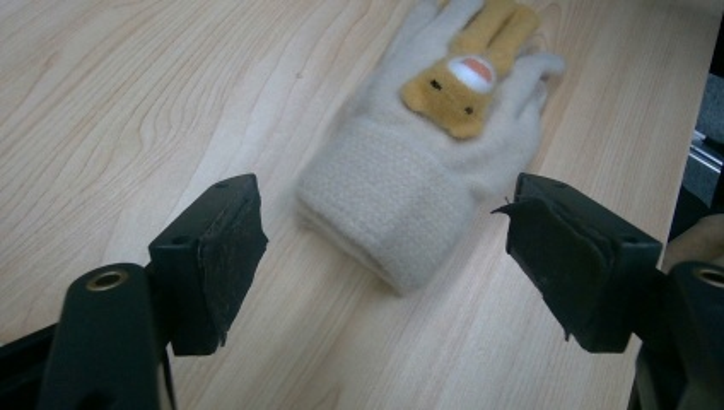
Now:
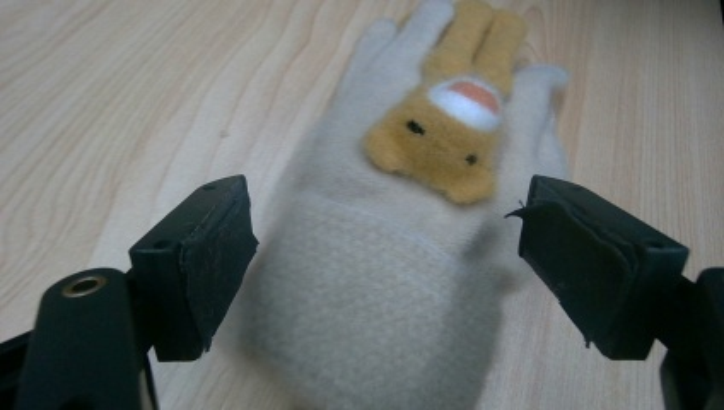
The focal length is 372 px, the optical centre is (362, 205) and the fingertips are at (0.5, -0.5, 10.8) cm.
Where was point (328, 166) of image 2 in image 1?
[377, 102]
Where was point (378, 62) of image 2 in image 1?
[418, 36]
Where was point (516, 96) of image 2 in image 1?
[514, 74]
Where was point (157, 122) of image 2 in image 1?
[253, 60]
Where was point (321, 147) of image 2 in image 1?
[373, 90]
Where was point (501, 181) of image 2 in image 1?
[487, 128]
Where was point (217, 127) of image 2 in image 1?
[295, 69]
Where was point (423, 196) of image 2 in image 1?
[434, 130]
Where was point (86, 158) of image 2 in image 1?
[204, 79]
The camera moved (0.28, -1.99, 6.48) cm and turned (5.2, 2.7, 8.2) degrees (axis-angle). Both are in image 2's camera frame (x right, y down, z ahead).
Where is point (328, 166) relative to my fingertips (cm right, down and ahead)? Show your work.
Same point in image 1: (377, 102)
Lens distortion: small
With the camera's turn undone = (377, 102) rotated by (-5.2, -2.7, -8.2) degrees = (347, 138)
Parallax in y = 138 - 166 = -28 px
Pixels from centre = 138 - 205 = -67 px
Depth = (focal length * move down - pixels from centre * move ahead) / parallax = (372 * (-1.99) - (-67) * 6.48) / (-28) = (-740.28 - (-434.16)) / (-28) = -306.12 / (-28) = 10.9 cm
Right of the camera = (x - centre x) * depth / focal length = (328 - 362) * 10.9 / 372 = -1.0 cm
Down from the camera = (y - centre y) * depth / focal length = (166 - 205) * 10.9 / 372 = -1.1 cm
Offset = (right, down, depth) - fingertips = (-1.0, -1.1, 10.9) - (0.5, -0.5, 10.8) = (-1.5, -0.6, 0.1) cm
Would closing now pinch that exact spot? yes
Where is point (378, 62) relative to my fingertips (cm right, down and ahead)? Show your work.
Same point in image 1: (418, 36)
Lens distortion: small
With the camera's turn undone = (418, 36) rotated by (-5.2, -2.7, -8.2) degrees = (377, 71)
Parallax in y = 71 - 62 = 9 px, too small to triangulate
Depth by eye ≈ 15.3 cm
Right of the camera = (x - centre x) * depth / focal length = (378 - 362) * 15.3 / 372 = 0.7 cm
Down from the camera = (y - centre y) * depth / focal length = (62 - 205) * 15.3 / 372 = -5.9 cm
Offset = (right, down, depth) - fingertips = (0.7, -5.9, 15.3) - (0.5, -0.5, 10.8) = (0.2, -5.4, 4.5) cm
Would closing now pinch that exact spot? no
